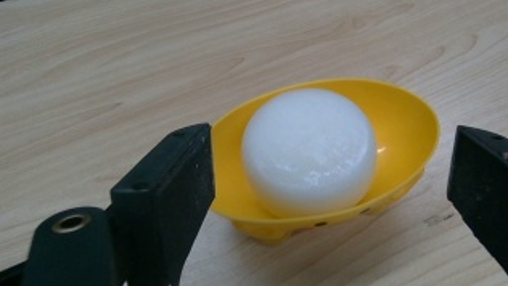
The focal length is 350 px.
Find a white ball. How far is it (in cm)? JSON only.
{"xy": [307, 137], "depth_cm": 16.2}
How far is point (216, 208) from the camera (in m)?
0.160
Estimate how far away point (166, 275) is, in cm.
7.0
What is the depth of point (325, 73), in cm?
27.2
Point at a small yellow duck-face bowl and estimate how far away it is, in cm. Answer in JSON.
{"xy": [402, 118], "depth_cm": 19.4}
